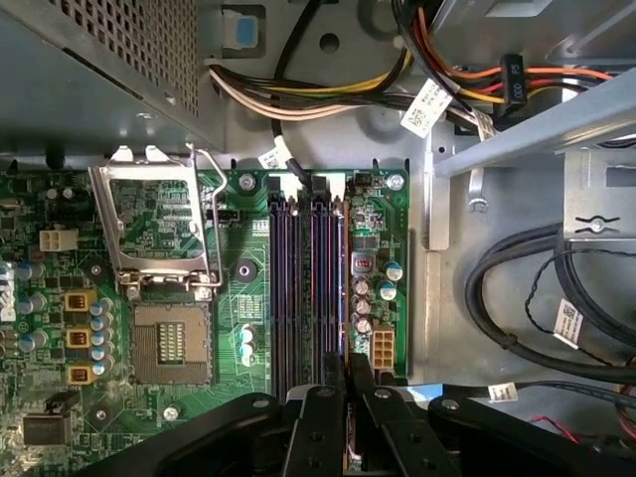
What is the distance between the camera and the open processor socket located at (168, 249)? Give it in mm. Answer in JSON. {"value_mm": 193}
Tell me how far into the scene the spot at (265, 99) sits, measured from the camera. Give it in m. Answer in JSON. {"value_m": 0.182}
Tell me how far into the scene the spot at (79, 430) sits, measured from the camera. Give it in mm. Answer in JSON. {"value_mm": 200}
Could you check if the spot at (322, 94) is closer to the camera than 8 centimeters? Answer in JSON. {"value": false}
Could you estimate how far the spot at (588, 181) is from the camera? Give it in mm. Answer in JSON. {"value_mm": 148}
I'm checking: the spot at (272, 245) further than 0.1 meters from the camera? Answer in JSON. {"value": true}
